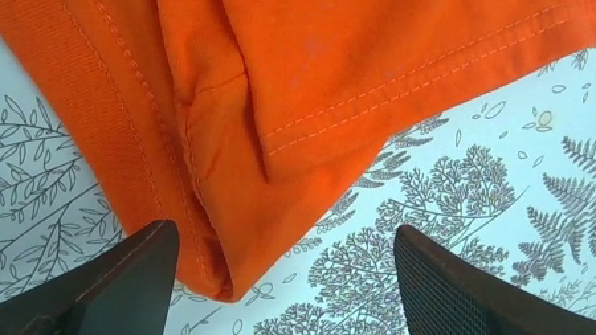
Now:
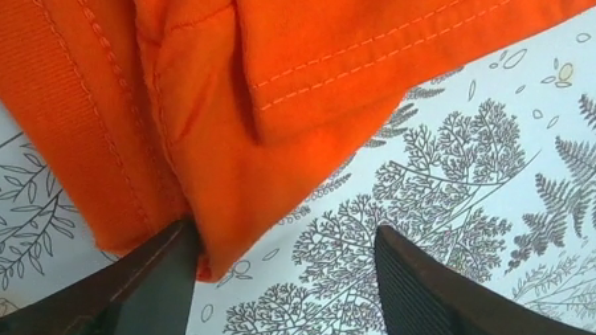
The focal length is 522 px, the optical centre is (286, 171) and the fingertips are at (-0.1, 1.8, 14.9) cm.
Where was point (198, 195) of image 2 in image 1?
[220, 223]
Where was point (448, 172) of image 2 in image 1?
[442, 207]
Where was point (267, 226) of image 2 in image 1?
[281, 251]
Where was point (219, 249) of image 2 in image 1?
[240, 270]
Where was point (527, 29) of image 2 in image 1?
[486, 86]
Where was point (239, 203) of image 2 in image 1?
[255, 231]
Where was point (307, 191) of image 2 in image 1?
[315, 225]
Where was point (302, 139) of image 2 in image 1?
[304, 178]
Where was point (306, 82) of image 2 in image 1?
[304, 132]
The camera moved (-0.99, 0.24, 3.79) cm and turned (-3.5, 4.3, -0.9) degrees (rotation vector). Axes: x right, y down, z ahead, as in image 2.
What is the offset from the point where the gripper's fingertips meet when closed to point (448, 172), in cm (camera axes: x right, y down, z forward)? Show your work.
Same point in image 1: (442, 207)
Lens distortion: small
Corrected for the turn = (442, 207) rotated by (3.5, -4.3, 0.9) degrees = (400, 177)
Shift in x = 400 − 448 = -48 px
Pixels from centre = 400 − 286 = 114 px
Depth = (focal length × move right − pixels from centre × move ahead) / shift = (522 × (-0.99) − 114 × 3.79) / (-48) = (-516.78 − 432.06) / (-48) = -948.84 / (-48) = 19.8 cm
Right of the camera = (x − centre x) × depth / focal length = (448 − 286) × 19.8 / 522 = 6.1 cm
Down from the camera = (y − centre y) × depth / focal length = (172 − 171) × 19.8 / 522 = 0.0 cm
From the fingertips = (right, down, depth) − fingertips = (6.1, 0.0, 19.8) − (-0.1, 1.8, 14.9) = (6.2, -1.8, 4.9) cm
Would closing now pinch that exact spot? no
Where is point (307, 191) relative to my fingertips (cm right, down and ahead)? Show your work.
Same point in image 1: (315, 225)
Lens distortion: small
Corrected for the turn = (315, 225) rotated by (3.5, -4.3, 0.9) degrees = (275, 193)
Shift in x = 275 − 307 = -32 px
Pixels from centre = 275 − 286 = -11 px
Depth = (focal length × move right − pixels from centre × move ahead) / shift = (522 × (-0.99) − (-11) × 3.79) / (-32) = (-516.78 − (-41.69)) / (-32) = -475.09 / (-32) = 14.8 cm
Right of the camera = (x − centre x) × depth / focal length = (307 − 286) × 14.8 / 522 = 0.6 cm
Down from the camera = (y − centre y) × depth / focal length = (191 − 171) × 14.8 / 522 = 0.6 cm
From the fingertips = (right, down, depth) − fingertips = (0.6, 0.6, 14.8) − (-0.1, 1.8, 14.9) = (0.7, -1.2, -0.1) cm
Would closing now pinch that exact spot? maybe
